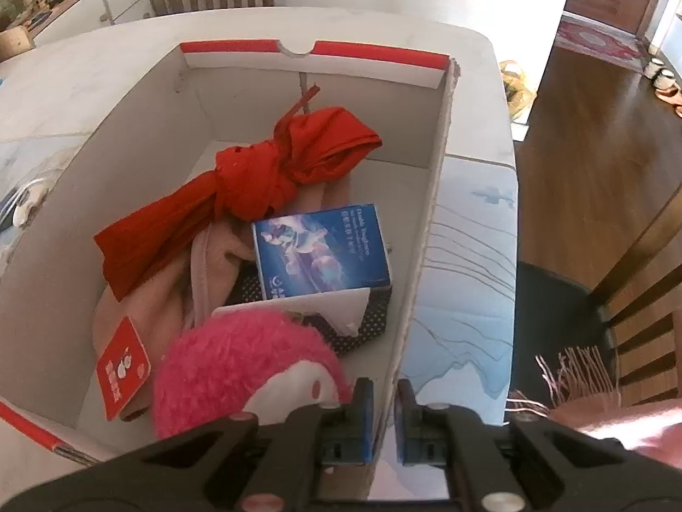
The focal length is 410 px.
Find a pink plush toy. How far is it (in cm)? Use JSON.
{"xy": [261, 364], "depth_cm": 15.7}
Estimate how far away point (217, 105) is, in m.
0.296
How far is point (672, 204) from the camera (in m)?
0.447
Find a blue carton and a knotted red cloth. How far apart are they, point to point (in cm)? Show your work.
Blue carton: pixel (328, 250), depth ≈ 23.1 cm
Knotted red cloth: pixel (310, 149), depth ≈ 23.5 cm
Gap in the image plane ≈ 6.4 cm
Depth gap = 23.5 - 23.1 = 0.4 cm
Straight-line distance = √(gap in the image plane² + depth gap²) = √(6.4² + 0.4²) = 6.4 cm
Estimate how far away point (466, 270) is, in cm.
28.1
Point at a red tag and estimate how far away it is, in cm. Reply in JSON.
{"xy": [124, 366], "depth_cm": 18.2}
